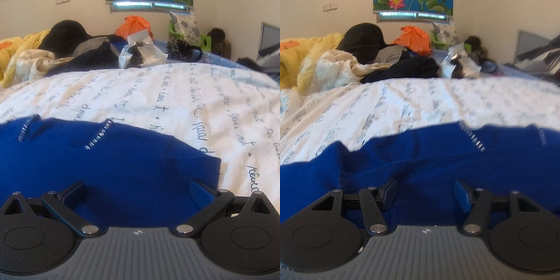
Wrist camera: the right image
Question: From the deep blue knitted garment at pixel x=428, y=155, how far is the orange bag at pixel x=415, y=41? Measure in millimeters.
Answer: About 1245 millimeters.

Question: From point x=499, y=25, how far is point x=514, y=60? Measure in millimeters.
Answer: About 652 millimeters.

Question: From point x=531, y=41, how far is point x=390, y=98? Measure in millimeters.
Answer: About 2231 millimeters.

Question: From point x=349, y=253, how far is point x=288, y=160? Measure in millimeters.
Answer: About 248 millimeters.

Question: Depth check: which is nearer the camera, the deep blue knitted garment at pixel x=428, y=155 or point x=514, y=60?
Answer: The deep blue knitted garment at pixel x=428, y=155 sits closer.

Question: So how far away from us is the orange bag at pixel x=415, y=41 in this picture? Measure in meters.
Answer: It's roughly 1.134 meters from the lens.

